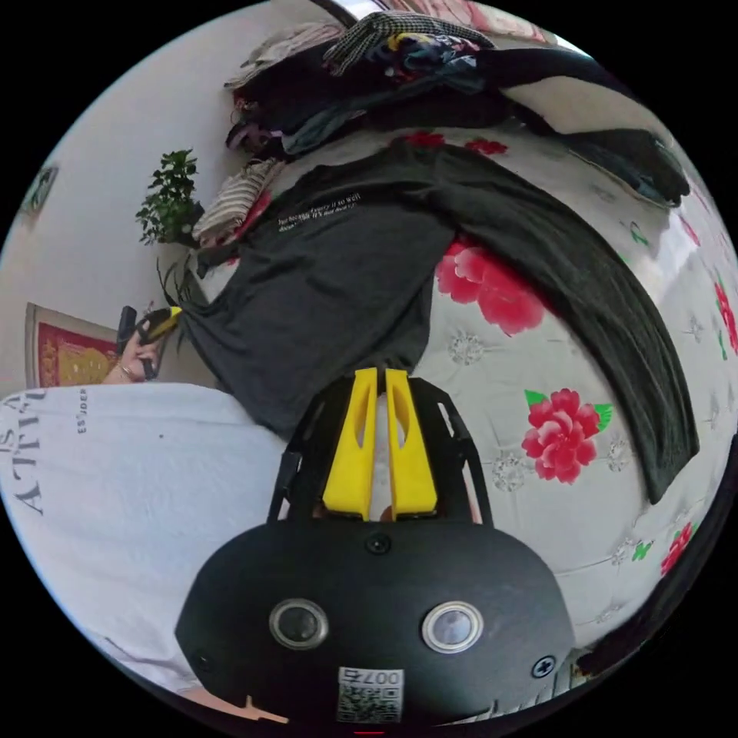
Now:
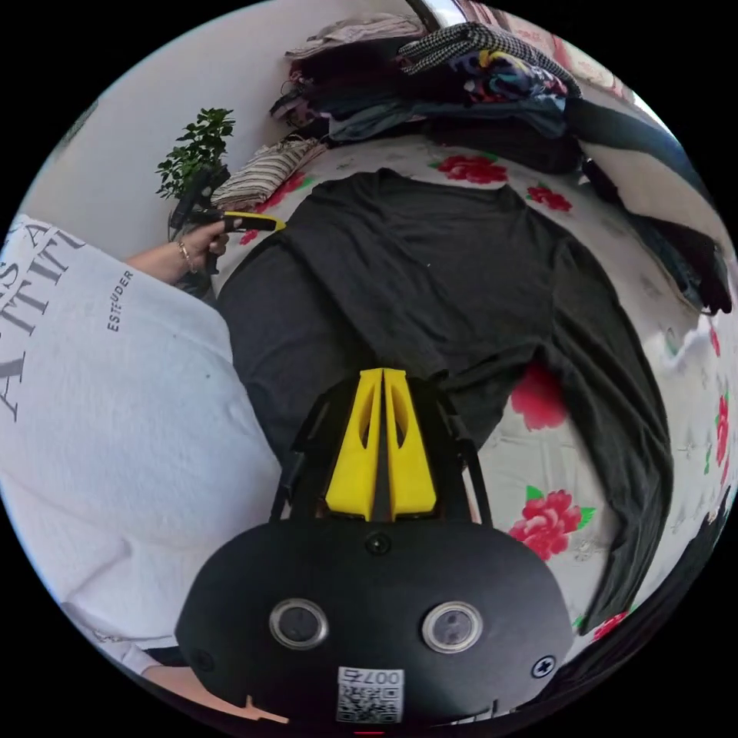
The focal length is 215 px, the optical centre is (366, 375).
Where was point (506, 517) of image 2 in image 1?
[513, 431]
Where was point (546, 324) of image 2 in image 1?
[496, 243]
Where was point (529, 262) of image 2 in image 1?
[470, 202]
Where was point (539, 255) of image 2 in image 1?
[479, 194]
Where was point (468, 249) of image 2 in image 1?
[416, 209]
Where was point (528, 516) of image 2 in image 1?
[537, 423]
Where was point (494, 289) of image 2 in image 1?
[444, 231]
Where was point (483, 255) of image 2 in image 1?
[429, 209]
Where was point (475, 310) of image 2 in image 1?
[430, 252]
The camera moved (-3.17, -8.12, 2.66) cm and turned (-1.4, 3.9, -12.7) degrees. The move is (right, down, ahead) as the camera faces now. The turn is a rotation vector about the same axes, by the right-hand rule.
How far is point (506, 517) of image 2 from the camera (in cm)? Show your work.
In image 1: (513, 431)
Lens distortion: too large to triangulate
Depth ≈ 19.3 cm
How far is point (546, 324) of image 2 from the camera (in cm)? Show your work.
In image 1: (496, 243)
Lens distortion: too large to triangulate
Depth ≈ 21.9 cm
